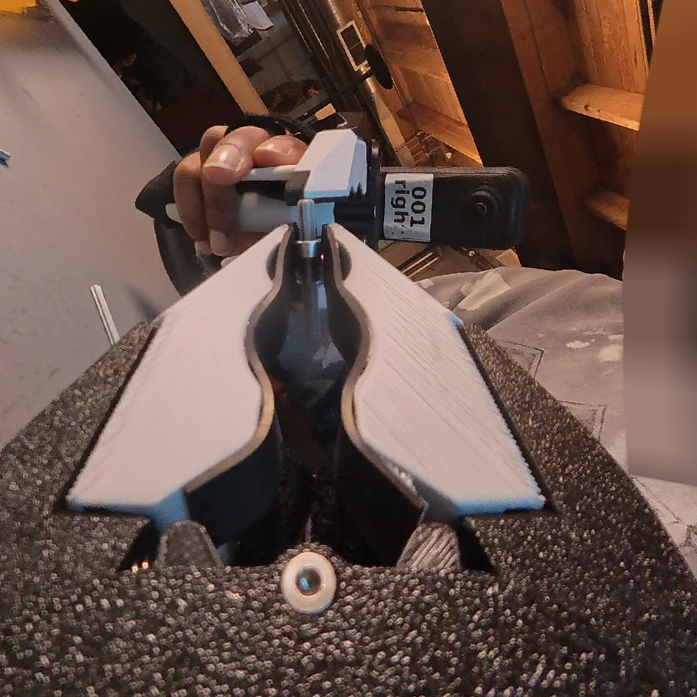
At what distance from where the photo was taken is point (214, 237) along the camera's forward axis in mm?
241

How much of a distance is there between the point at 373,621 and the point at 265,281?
7.0 centimetres

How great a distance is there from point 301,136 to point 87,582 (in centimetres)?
19.6

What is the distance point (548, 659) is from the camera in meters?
0.053

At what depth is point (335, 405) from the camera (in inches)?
18.87

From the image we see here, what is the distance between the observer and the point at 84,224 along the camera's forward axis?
0.874 feet

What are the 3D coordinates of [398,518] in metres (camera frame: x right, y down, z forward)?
(0.007, 0.024, 0.075)

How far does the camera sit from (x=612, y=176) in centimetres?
451.9

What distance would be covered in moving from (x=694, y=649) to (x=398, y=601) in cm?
3.2

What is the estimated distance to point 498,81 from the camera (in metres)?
4.035

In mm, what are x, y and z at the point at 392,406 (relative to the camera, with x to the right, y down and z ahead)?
(7, 9, 81)

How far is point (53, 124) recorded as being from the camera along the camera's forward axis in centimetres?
29.7

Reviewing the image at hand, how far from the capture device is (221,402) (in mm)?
79

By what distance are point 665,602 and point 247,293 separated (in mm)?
81

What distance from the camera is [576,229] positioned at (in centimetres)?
489.6

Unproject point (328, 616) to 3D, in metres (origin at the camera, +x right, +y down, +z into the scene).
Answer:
(-0.002, 0.027, 0.055)
